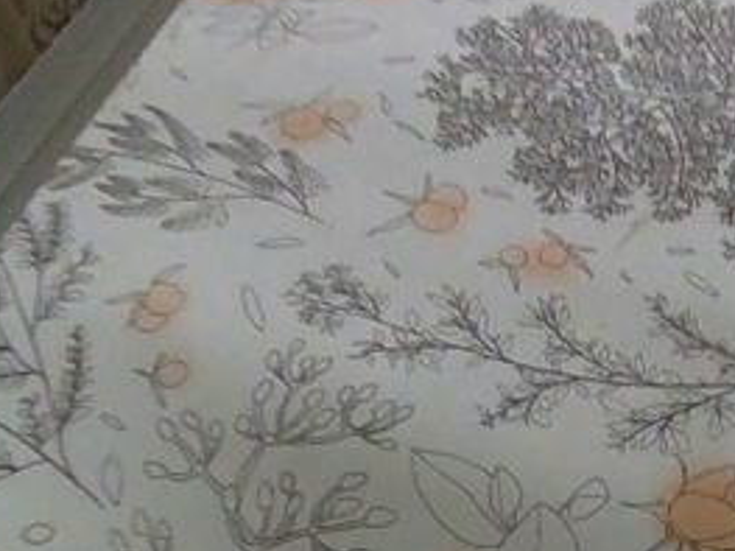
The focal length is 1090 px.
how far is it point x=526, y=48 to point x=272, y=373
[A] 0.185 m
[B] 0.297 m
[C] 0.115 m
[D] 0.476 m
C
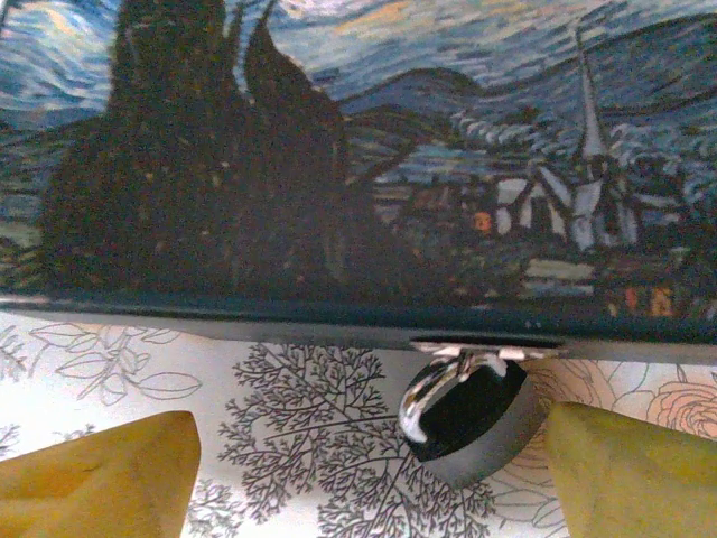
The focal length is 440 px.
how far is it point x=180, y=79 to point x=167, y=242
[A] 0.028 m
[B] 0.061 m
A
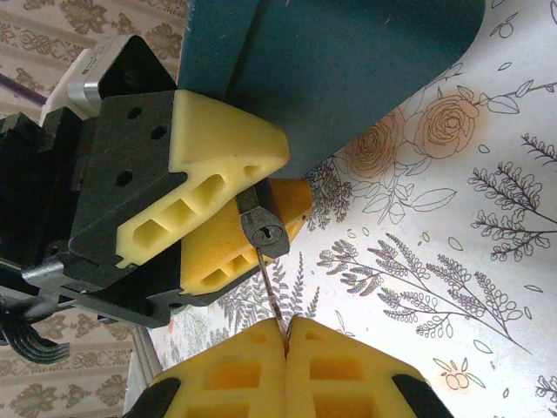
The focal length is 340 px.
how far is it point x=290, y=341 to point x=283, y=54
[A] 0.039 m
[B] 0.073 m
B
